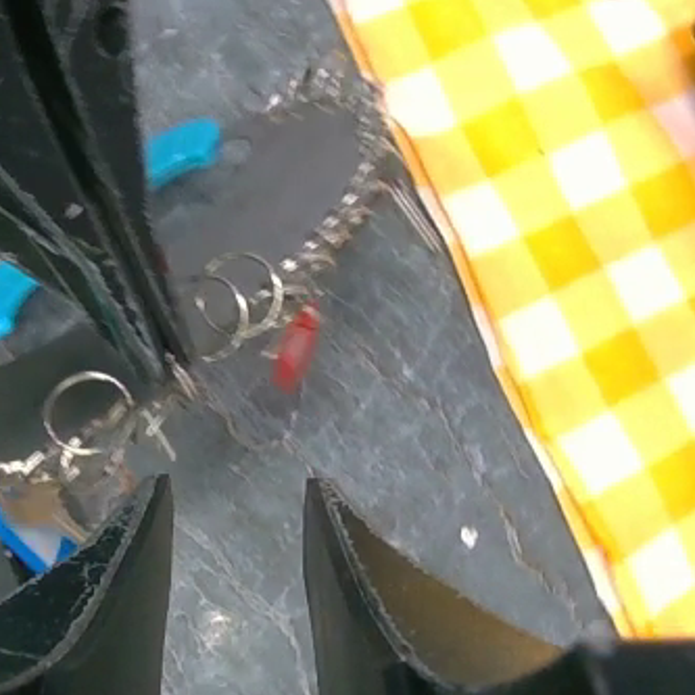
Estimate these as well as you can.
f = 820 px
After rotating the image 180 degrees, is the cyan-blue clip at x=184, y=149 on the right or left of the small red-tagged key at x=297, y=347?
Answer: Right.
Suppose the image is mirrored across its horizontal midline. Is the cyan-blue clip then left or right of centre?
Answer: Left.
Once the picture is rotated 180 degrees, which would have the larger top-origin y pixel value, the small red-tagged key at x=297, y=347 or the cyan-blue clip?
Answer: The cyan-blue clip.
